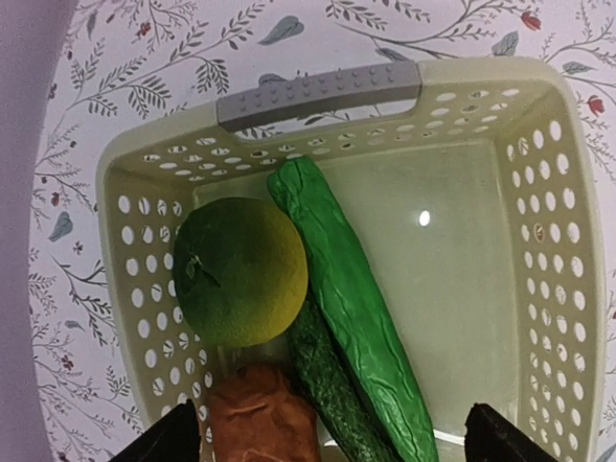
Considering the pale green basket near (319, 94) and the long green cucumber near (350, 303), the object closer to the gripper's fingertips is the long green cucumber.
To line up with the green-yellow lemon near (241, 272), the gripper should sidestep left.
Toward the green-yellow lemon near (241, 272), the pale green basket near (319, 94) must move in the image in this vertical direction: down.
